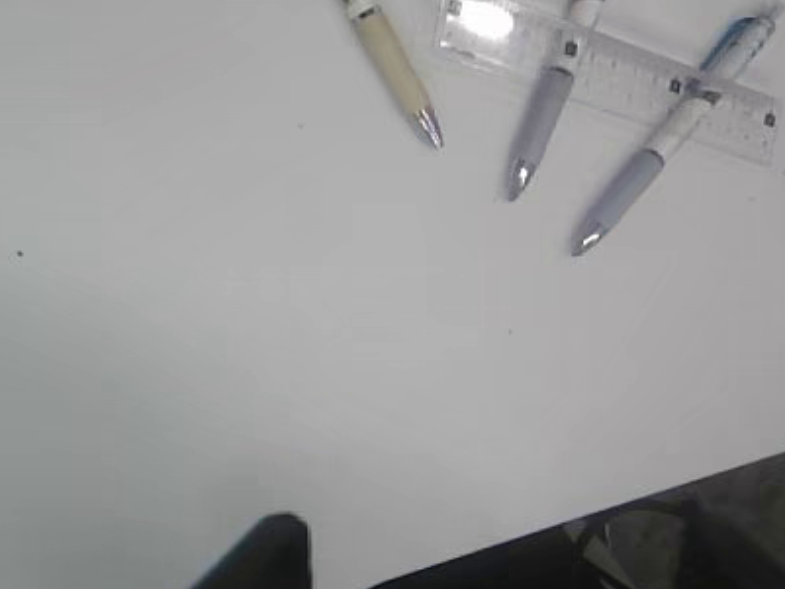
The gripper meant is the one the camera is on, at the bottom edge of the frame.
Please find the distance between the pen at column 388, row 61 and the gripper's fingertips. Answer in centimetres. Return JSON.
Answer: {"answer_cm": 27.0}
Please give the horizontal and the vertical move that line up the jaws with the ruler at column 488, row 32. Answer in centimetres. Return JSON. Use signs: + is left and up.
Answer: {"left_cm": 0.1, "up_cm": 4.6}
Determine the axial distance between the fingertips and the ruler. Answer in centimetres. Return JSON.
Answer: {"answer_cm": 29.2}
